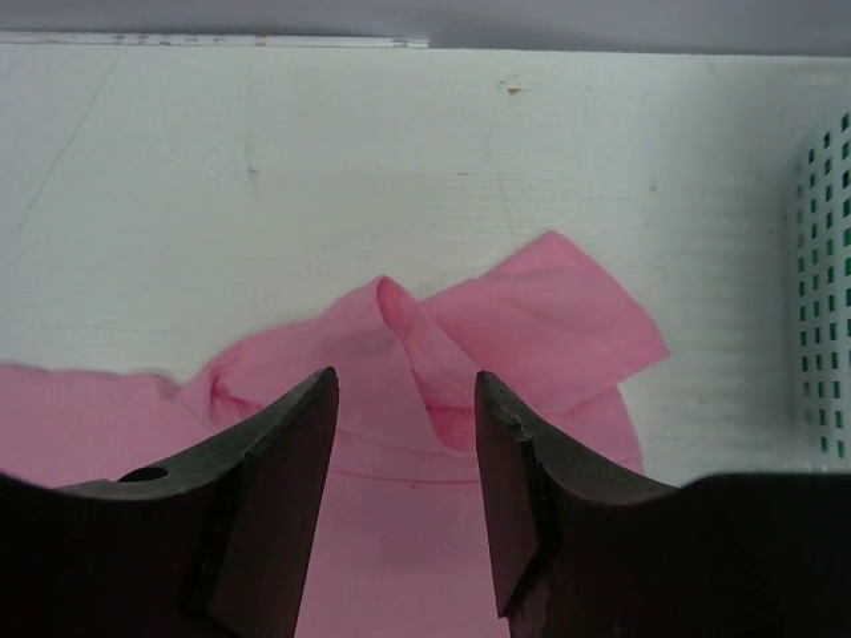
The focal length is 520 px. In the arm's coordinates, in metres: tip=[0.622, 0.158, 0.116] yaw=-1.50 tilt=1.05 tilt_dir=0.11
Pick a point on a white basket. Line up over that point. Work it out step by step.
White basket: at (819, 212)
Where the gripper would land: (423, 395)
Error right in the image ~ 0.155 m
Error up in the image ~ 0.070 m
Image right, in the arm's axes = (cos(yaw), sin(yaw)) = (cos(-1.50), sin(-1.50)) = (0.071, -0.997)
Image up, in the arm's axes = (-sin(yaw), cos(yaw)) = (0.997, 0.071)
Move = error right * image right + error up * image up = 0.155 * (0.071, -0.997) + 0.070 * (0.997, 0.071) = (0.081, -0.150) m
Target = tip + move = (0.622, 0.158) + (0.081, -0.150) = (0.703, 0.008) m
Length of the move = sqrt(0.081**2 + (-0.150)**2) = 0.170 m
Lined up already (within 0.02 m)? 0.170 >= 0.02, so no
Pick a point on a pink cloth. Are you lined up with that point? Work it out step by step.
Pink cloth: at (400, 568)
Where the gripper would land: (423, 395)
Error right in the image ~ -0.010 m
Error up in the image ~ -0.076 m
Image right, in the arm's axes = (cos(yaw), sin(yaw)) = (cos(-1.50), sin(-1.50)) = (0.071, -0.997)
Image up, in the arm's axes = (-sin(yaw), cos(yaw)) = (0.997, 0.071)
Move = error right * image right + error up * image up = -0.010 * (0.071, -0.997) + (-0.076) * (0.997, 0.071) = (-0.076, 0.005) m
Target = tip + move = (0.622, 0.158) + (-0.076, 0.005) = (0.546, 0.163) m
Length of the move = sqrt((-0.076)**2 + 0.005**2) = 0.076 m
Lined up (within 0.02 m)? 0.076 >= 0.02, so no
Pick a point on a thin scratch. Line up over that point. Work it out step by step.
Thin scratch: at (113, 63)
Where the gripper would land: (423, 395)
Error right in the image ~ -0.161 m
Error up in the image ~ 0.167 m
Image right, in the arm's axes = (cos(yaw), sin(yaw)) = (cos(-1.50), sin(-1.50)) = (0.071, -0.997)
Image up, in the arm's axes = (-sin(yaw), cos(yaw)) = (0.997, 0.071)
Move = error right * image right + error up * image up = -0.161 * (0.071, -0.997) + 0.167 * (0.997, 0.071) = (0.155, 0.172) m
Target = tip + move = (0.622, 0.158) + (0.155, 0.172) = (0.777, 0.330) m
Length of the move = sqrt(0.155**2 + 0.172**2) = 0.232 m
Lined up already (within 0.02 m)? 0.232 >= 0.02, so no
